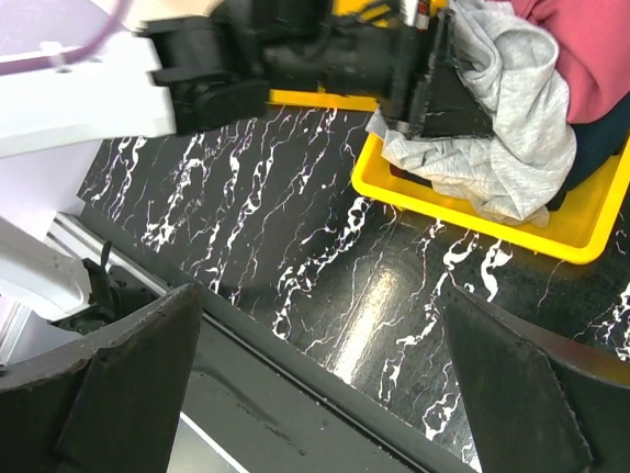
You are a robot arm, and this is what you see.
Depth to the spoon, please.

No spoon in view

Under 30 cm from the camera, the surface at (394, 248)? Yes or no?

No

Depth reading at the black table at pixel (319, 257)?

About 53.9 cm

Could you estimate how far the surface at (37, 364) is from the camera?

About 8.3 cm

